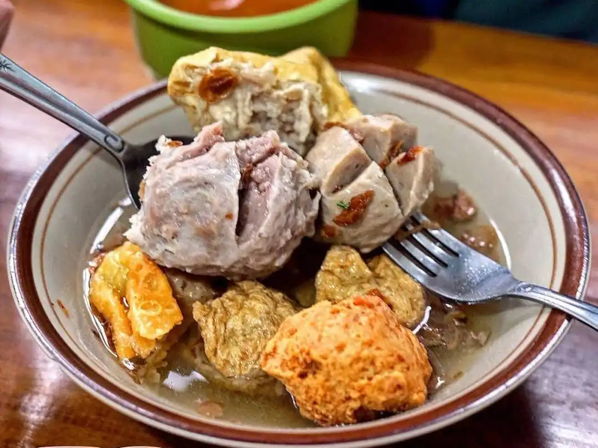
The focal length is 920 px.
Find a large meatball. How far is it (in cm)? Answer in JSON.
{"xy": [225, 205], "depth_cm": 28.6}
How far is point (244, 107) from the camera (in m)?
0.317
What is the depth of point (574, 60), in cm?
40.8
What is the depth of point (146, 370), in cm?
29.6
